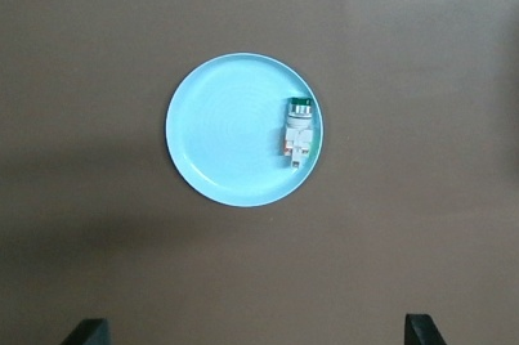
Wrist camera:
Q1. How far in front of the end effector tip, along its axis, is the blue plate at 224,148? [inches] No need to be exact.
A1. 17

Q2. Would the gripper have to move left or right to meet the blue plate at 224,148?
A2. left

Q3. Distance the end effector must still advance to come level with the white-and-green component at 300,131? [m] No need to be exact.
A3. 0.41

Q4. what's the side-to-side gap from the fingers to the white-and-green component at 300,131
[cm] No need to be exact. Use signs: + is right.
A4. 2

